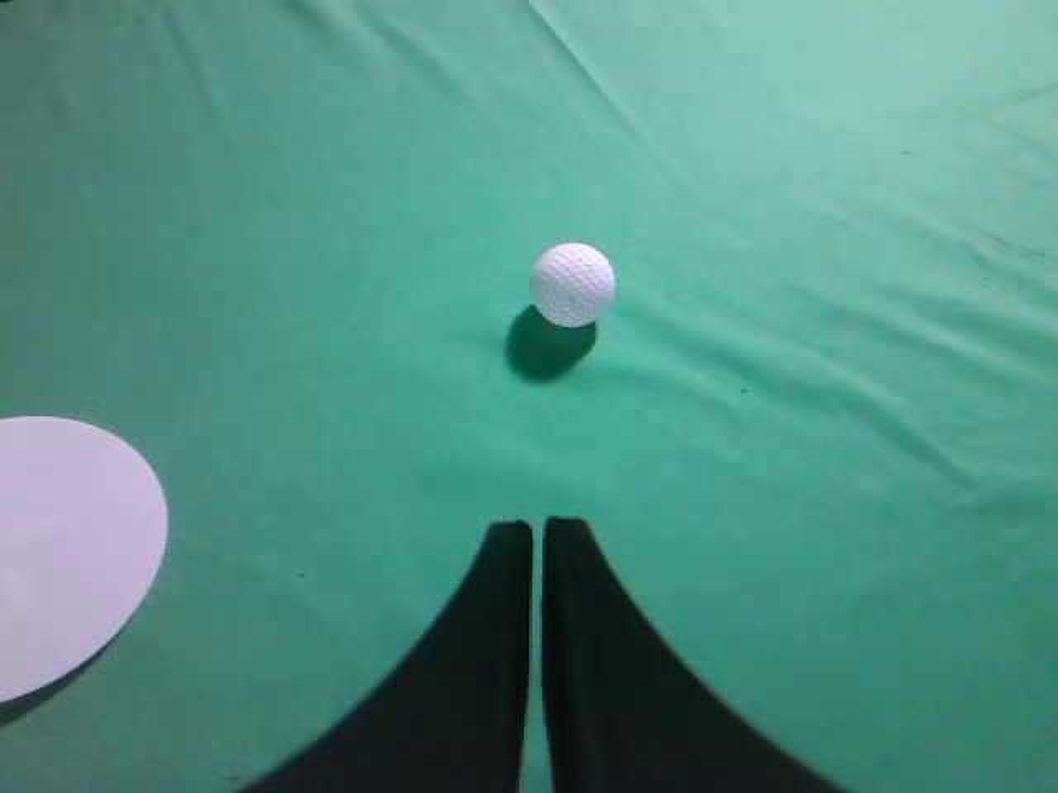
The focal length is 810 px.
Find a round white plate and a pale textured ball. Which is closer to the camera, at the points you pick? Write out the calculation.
Round white plate: pixel (83, 503), depth ≈ 32.7 cm
Pale textured ball: pixel (574, 281), depth ≈ 36.4 cm
Depths: 32.7 < 36.4
Closer to the camera: round white plate
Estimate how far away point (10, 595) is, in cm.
30.3
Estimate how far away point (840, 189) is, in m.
0.463
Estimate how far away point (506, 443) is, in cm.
35.7
